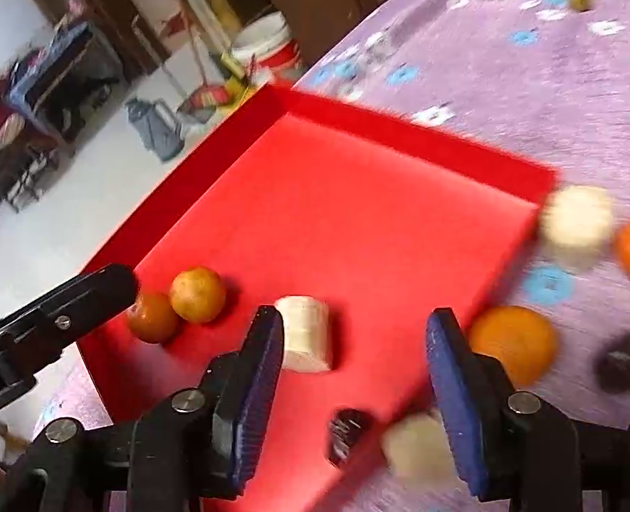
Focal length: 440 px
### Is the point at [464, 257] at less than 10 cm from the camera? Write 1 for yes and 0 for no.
0

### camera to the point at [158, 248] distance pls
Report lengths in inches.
Close to 12 in.

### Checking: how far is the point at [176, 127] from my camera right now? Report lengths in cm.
Looks like 213 cm.

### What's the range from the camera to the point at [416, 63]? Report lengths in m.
About 0.34 m.

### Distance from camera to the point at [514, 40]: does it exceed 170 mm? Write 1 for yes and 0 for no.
1

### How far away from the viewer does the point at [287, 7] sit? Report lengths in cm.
About 153 cm.

